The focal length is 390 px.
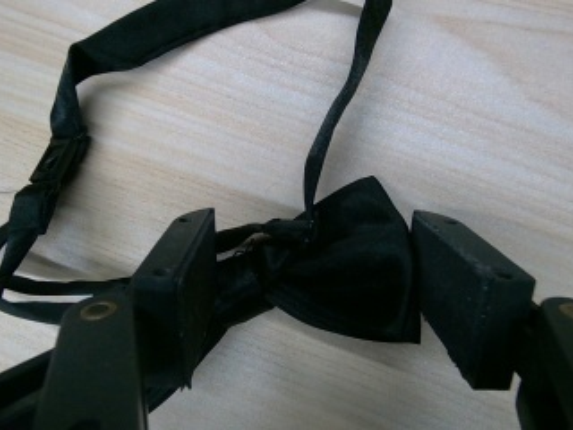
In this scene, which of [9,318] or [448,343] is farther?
[9,318]

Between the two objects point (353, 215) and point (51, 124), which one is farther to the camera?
point (51, 124)

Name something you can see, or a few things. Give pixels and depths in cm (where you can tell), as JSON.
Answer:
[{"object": "wooden table", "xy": [529, 117], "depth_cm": 11.3}, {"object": "black bow tie", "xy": [348, 260]}]

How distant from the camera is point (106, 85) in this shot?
0.431 ft

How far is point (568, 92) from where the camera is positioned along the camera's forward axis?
0.112 meters

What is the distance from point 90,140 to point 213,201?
1.93 inches

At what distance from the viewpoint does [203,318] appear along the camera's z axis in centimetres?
8.3

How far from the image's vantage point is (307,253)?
0.096 m

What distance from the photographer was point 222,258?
0.102 metres

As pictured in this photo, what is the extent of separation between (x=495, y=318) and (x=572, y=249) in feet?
0.199

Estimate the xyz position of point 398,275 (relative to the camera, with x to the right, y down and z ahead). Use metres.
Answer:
(0.026, 0.014, 0.092)

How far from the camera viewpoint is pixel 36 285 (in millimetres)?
120

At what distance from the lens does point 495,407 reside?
4.24 inches

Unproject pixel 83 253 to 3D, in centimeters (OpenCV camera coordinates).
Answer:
(-6.8, 1.3, 12.8)

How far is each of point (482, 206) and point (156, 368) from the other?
9.6 centimetres

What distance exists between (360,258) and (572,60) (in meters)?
0.087

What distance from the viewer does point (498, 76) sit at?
0.115m

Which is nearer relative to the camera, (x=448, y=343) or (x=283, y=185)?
(x=448, y=343)
